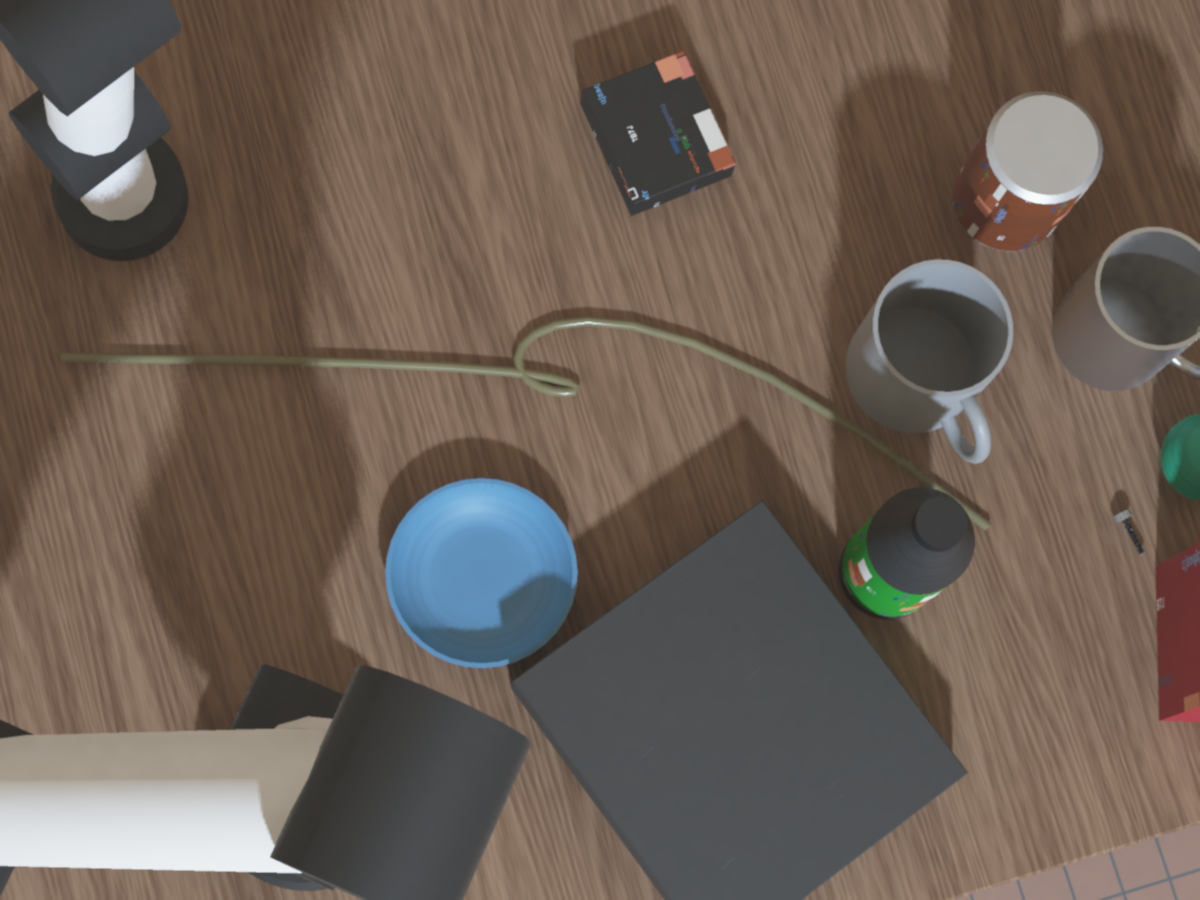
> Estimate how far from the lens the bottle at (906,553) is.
4.6 feet.
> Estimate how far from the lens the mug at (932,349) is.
5.2 feet.
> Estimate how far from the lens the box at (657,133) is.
5.1 feet.
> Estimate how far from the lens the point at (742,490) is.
5.1 feet.
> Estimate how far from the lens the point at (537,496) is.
5.0 feet.
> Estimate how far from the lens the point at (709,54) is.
5.3 feet.
